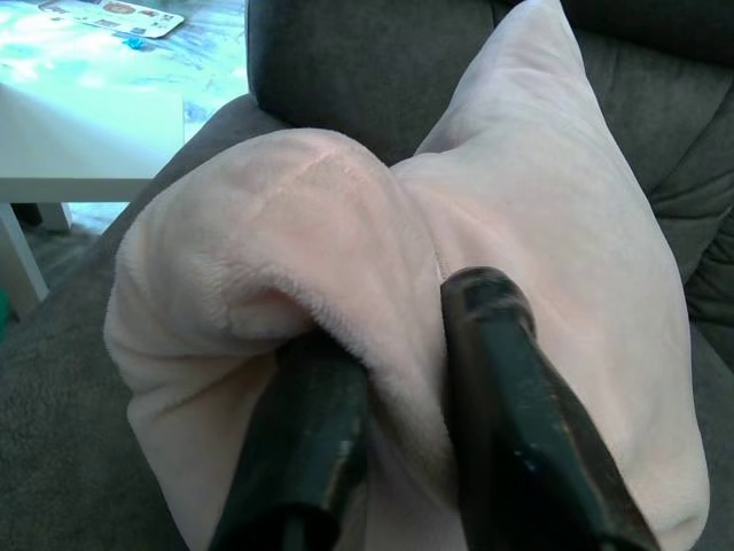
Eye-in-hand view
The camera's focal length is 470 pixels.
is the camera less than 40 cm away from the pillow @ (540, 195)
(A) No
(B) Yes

(B)

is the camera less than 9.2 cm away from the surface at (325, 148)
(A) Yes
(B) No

(A)

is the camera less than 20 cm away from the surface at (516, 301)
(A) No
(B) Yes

(B)

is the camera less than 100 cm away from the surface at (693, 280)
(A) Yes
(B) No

(A)

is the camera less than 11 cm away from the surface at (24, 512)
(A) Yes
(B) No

(B)

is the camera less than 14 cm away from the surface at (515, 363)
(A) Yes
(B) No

(A)

